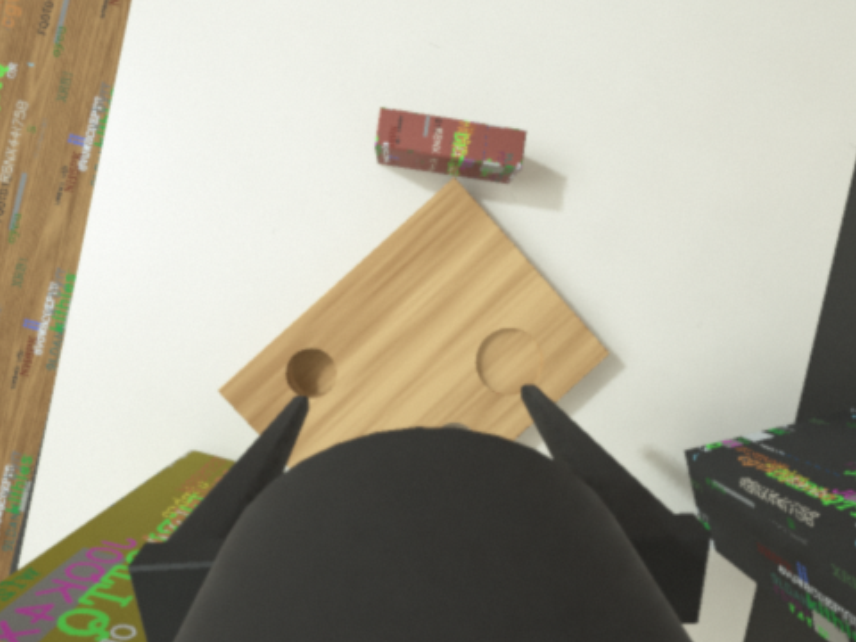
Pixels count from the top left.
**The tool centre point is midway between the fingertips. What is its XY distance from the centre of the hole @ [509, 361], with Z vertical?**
4.3 cm

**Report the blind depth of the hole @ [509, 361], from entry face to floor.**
0.3 cm

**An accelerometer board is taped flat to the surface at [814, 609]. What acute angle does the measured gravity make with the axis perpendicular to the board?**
90°

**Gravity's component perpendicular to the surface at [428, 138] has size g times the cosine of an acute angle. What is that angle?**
0°

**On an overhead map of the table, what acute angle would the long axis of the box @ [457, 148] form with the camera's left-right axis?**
8°

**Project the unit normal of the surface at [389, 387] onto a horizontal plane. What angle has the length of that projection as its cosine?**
90°

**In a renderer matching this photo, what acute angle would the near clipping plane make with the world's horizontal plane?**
4°

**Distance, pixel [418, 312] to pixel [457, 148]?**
7.0 cm

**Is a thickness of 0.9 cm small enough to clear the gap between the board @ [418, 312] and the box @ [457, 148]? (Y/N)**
N

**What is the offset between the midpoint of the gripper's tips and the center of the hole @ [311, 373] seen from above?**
4.4 cm

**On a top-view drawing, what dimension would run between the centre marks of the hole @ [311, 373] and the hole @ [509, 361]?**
8.7 cm

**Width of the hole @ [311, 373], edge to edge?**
2.2 cm

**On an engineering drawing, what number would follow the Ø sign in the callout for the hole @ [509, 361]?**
3.0 cm

